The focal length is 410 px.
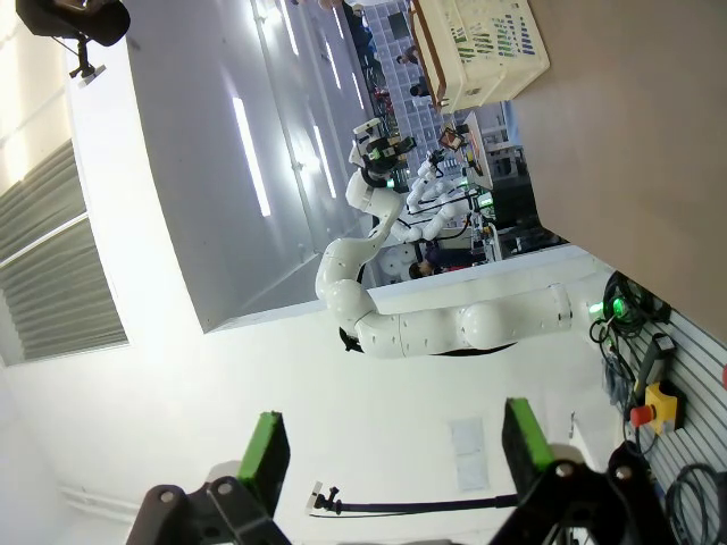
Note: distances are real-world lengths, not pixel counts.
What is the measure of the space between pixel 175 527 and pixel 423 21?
776 mm

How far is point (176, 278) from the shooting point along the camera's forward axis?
6.930 ft

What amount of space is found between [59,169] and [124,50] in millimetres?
939

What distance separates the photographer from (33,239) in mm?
2391

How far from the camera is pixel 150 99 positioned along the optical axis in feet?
6.65

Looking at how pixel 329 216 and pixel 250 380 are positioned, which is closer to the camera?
pixel 250 380

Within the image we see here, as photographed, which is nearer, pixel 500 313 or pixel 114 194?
pixel 500 313

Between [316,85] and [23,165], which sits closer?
[23,165]

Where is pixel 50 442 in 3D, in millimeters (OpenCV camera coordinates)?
(-2778, 1447, 2863)

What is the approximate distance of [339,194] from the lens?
4838mm

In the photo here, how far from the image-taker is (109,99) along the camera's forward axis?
1.92 metres

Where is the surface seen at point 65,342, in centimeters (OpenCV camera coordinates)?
(-216.1, 43.4, 255.6)

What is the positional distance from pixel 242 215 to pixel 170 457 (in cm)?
179.0

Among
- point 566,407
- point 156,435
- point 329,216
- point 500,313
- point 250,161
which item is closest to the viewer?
point 500,313

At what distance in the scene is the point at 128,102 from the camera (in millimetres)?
1912

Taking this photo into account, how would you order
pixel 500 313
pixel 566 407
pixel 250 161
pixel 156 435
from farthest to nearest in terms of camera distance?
pixel 250 161
pixel 156 435
pixel 566 407
pixel 500 313

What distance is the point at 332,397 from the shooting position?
2150 millimetres

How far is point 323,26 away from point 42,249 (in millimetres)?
5025

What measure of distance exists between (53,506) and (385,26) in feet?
24.60

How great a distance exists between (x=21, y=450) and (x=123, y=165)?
304.3 cm

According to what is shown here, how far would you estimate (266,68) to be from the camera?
3727mm

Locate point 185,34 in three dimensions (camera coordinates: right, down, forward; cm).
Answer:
(-120.5, -179.4, 241.9)

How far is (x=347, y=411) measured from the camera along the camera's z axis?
7.092 ft
